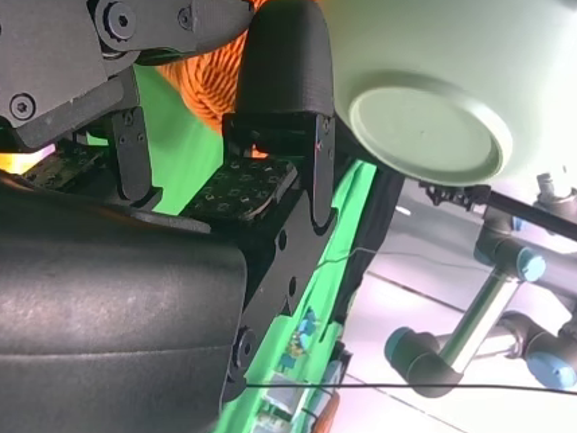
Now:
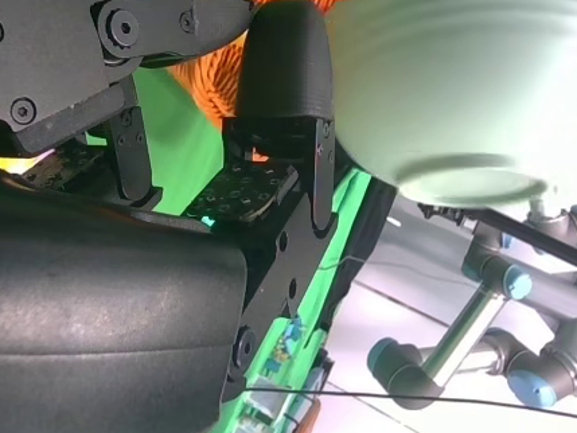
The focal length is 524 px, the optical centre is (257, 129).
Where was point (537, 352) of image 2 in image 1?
[555, 334]
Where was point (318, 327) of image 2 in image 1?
[332, 320]
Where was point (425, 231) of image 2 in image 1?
[435, 219]
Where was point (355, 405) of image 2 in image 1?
[376, 396]
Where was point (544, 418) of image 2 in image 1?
[565, 400]
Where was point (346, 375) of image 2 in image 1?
[364, 367]
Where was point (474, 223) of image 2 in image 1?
[483, 208]
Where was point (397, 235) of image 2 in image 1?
[407, 224]
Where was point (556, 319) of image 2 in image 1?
[572, 299]
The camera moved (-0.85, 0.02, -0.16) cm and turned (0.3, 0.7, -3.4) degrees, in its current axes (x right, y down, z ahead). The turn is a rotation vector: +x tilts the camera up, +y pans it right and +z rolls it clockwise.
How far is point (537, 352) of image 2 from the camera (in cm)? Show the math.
Match in image 1: (555, 334)
Lens distortion: small
With the camera's turn undone = (555, 334) rotated by (-0.3, -0.7, 3.4) degrees = (535, 353)
Disparity in x = 535 - 537 = -2 px, too small to triangulate
Estimated depth: about 142.8 cm
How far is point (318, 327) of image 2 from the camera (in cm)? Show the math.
Match in image 1: (332, 320)
Lens distortion: small
With the camera's turn undone = (332, 320) rotated by (-0.3, -0.7, 3.4) degrees = (314, 327)
Disparity in x = 314 - 318 = -4 px, too small to triangulate
Estimated depth: about 117.6 cm
